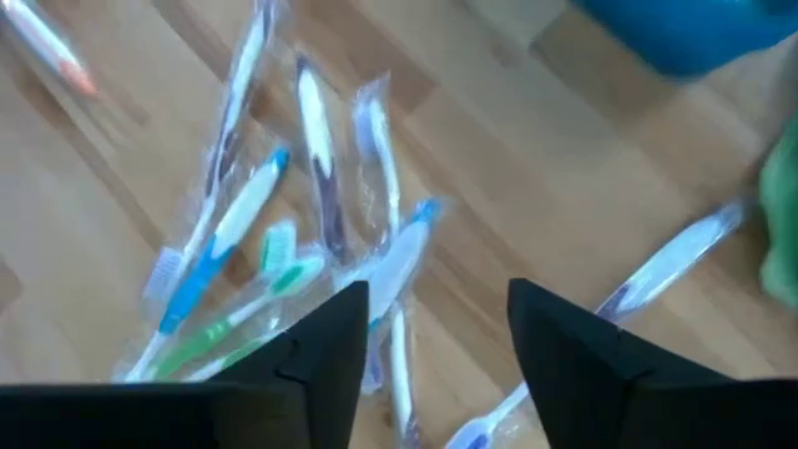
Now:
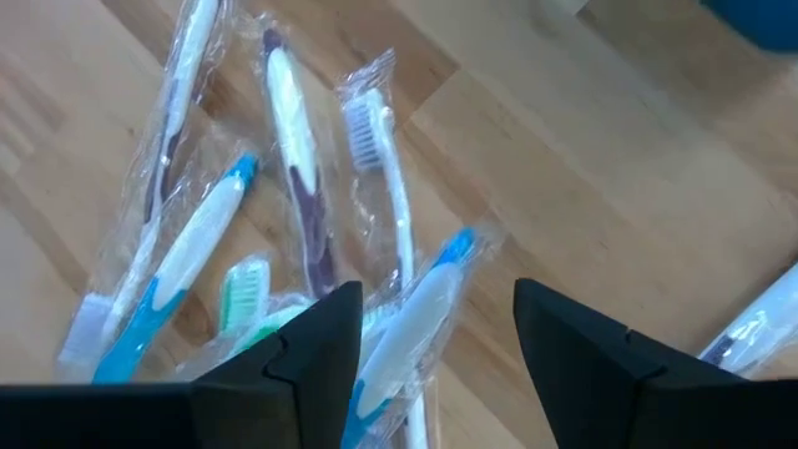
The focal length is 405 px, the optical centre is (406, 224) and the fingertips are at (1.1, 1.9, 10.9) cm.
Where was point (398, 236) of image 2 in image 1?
[389, 210]
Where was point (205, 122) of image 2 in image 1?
[252, 124]
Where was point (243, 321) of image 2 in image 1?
[277, 265]
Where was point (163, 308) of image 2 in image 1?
[219, 258]
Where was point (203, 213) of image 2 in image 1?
[249, 191]
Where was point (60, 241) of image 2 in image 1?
[143, 210]
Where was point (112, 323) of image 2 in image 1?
[182, 269]
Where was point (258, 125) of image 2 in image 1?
[291, 125]
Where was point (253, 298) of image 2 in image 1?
[284, 250]
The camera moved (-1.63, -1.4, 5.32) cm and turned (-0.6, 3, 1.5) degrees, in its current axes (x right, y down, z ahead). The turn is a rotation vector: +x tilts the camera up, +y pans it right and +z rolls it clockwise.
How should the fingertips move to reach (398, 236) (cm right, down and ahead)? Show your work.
Match in image 1: (389, 210)
Lens distortion: small
With the camera's turn undone = (389, 210) rotated by (0.6, -3, -1.5) degrees = (367, 206)
Parallax in x = 367 - 398 = -31 px
Pixels from centre = 367 - 406 = -39 px
Depth = (focal length * move right - pixels from centre * move ahead) / parallax = (405 * (-1.63) - (-39) * 5.32) / (-31) = (-660.15 - (-207.48)) / (-31) = -452.67 / (-31) = 14.6 cm
Right of the camera = (x - centre x) * depth / focal length = (398 - 406) * 14.6 / 405 = -0.3 cm
Down from the camera = (y - centre y) * depth / focal length = (236 - 224) * 14.6 / 405 = 0.4 cm
Offset = (right, down, depth) - fingertips = (-0.3, 0.4, 14.6) - (1.1, 1.9, 10.9) = (-1.4, -1.5, 3.7) cm
Between the fingers? no
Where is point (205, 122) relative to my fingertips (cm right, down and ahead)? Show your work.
Match in image 1: (252, 124)
Lens distortion: small
With the camera's turn undone = (252, 124) rotated by (0.6, -3, -1.5) degrees = (224, 122)
Parallax in x = 224 - 205 = 19 px
Pixels from centre = 224 - 406 = -182 px
Depth = (focal length * move right - pixels from centre * move ahead) / parallax = (405 * (-1.63) - (-182) * 5.32) / 19 = (-660.15 - (-968.24)) / 19 = 308.09 / 19 = 16.2 cm
Right of the camera ~ -8.2 cm
Down from the camera ~ -4.1 cm
Offset = (right, down, depth) - fingertips = (-8.2, -4.1, 16.2) - (1.1, 1.9, 10.9) = (-9.3, -6.0, 5.3) cm
Between the fingers? no
